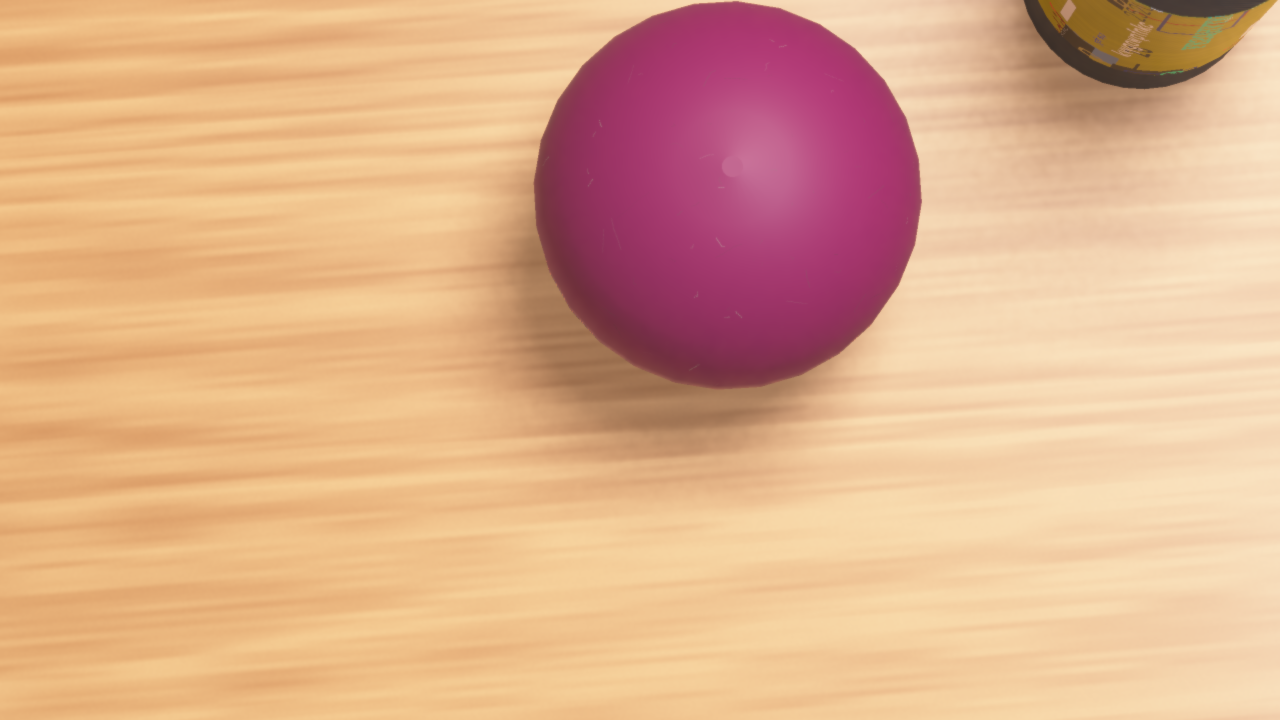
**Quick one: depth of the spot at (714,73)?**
22.4 inches

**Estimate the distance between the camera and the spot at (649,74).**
22.5 inches

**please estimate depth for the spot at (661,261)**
22.3 inches

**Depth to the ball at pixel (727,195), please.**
22.2 inches

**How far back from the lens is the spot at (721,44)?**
22.6 inches

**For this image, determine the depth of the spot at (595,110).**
22.7 inches

